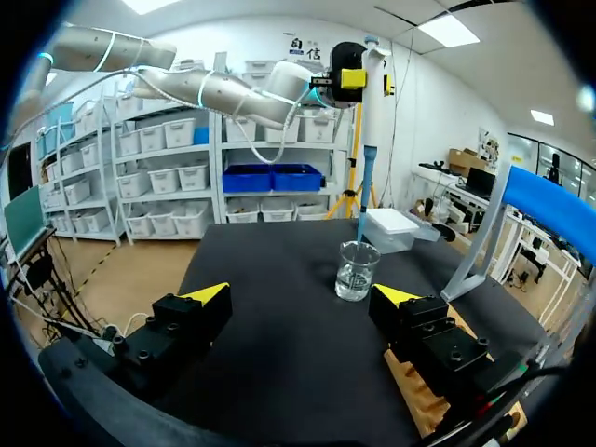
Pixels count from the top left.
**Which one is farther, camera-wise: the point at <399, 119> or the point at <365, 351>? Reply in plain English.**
Checking the point at <399, 119> against the point at <365, 351>, the farther from the camera turns out to be the point at <399, 119>.

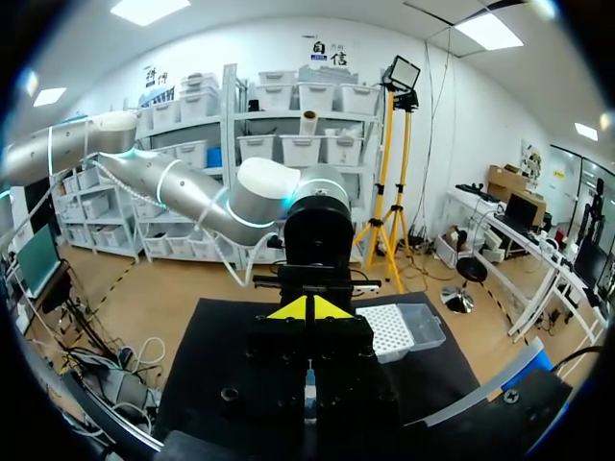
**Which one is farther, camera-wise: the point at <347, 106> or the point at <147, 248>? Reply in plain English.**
Checking the point at <347, 106> against the point at <147, 248>, the farther from the camera turns out to be the point at <147, 248>.

